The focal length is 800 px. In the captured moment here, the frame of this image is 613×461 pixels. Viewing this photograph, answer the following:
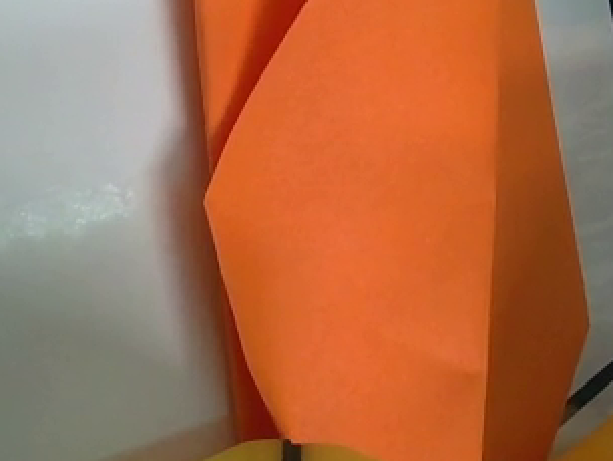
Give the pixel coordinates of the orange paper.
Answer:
(386,170)

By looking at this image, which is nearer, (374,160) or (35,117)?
(35,117)

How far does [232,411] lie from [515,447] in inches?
2.55

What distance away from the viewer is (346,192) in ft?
0.328

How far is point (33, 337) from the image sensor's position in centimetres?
8.1

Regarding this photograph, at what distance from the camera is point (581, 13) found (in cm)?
17.8

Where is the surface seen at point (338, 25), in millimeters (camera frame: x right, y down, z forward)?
(4, -26, 99)

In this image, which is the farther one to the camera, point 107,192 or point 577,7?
point 577,7

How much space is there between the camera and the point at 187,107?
0.317 ft

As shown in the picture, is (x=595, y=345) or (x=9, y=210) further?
(x=595, y=345)

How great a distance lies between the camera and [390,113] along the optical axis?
10.3 cm

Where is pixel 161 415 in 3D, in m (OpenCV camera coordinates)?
(-0.017, 0.021, 0.092)

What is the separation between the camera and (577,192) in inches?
6.76

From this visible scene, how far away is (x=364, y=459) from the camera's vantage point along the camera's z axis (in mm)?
86

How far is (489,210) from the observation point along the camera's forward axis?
4.48 inches

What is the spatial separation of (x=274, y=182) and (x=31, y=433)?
0.127 feet

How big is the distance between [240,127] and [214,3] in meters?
0.016
